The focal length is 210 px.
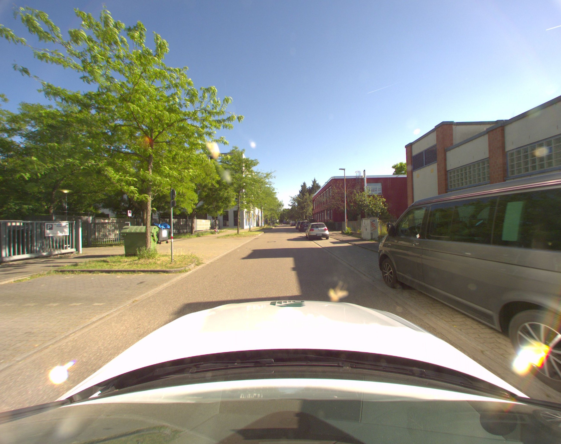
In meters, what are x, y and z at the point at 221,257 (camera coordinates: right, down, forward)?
(-3.06, 1.74, 10.13)

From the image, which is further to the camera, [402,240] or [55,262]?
[55,262]

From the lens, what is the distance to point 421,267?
3618 millimetres

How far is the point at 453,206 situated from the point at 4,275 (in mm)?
11202

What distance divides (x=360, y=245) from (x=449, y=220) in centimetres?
967

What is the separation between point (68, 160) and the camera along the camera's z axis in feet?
21.1

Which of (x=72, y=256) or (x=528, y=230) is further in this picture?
(x=72, y=256)

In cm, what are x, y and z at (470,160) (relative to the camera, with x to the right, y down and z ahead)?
(822, -261, 928)

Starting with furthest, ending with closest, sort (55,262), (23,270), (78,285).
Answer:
(55,262) → (23,270) → (78,285)

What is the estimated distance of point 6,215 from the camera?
1392 cm

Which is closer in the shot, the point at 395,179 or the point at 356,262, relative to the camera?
the point at 356,262

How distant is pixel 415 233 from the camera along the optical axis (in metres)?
3.86

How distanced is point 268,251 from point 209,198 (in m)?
17.3

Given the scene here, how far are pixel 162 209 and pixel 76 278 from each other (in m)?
25.1

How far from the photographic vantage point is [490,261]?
2388mm

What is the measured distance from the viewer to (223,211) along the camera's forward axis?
29.4 m

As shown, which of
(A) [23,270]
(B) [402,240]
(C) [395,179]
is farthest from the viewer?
(C) [395,179]

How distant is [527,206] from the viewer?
214cm

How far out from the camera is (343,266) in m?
7.28

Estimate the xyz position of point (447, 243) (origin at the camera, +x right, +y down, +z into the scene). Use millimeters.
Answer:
(2375, 328, 3062)

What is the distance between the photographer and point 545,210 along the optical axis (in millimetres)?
1965

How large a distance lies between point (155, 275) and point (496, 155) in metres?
13.0

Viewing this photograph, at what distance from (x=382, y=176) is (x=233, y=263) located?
33.4m
